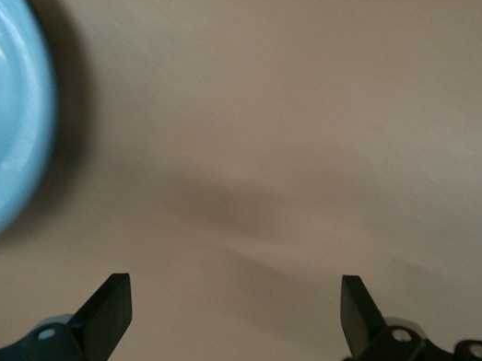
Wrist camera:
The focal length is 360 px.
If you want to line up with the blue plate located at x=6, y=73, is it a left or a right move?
left
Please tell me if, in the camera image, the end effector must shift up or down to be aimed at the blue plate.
up
